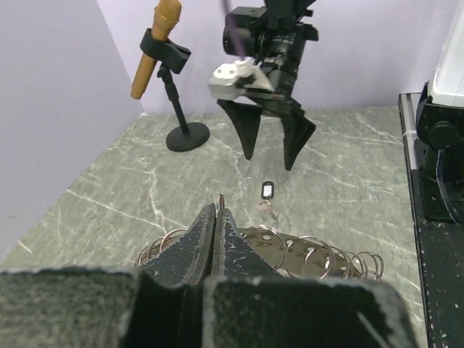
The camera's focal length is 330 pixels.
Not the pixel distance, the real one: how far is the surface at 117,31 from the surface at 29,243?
56.9 cm

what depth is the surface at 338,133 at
68.8 cm

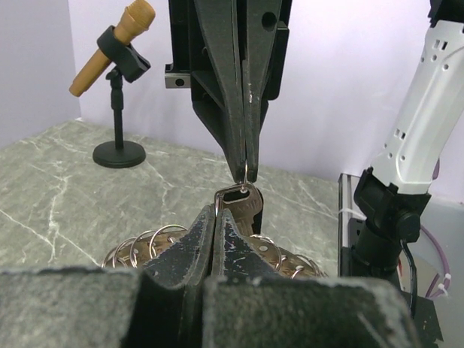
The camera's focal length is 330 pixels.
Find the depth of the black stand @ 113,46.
58.6 cm

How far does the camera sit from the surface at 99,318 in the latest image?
3.1 cm

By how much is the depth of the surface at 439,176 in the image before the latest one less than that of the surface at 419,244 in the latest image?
7.4 cm

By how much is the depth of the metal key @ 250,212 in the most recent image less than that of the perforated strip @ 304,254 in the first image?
30.2 cm

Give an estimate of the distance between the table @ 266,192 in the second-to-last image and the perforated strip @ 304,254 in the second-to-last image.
15.3 cm

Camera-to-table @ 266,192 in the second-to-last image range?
59.2 cm

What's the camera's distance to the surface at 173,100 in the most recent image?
80.3 cm

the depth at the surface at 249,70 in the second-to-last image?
40.9 cm

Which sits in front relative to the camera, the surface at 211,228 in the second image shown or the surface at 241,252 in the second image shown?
The surface at 241,252 in the second image shown

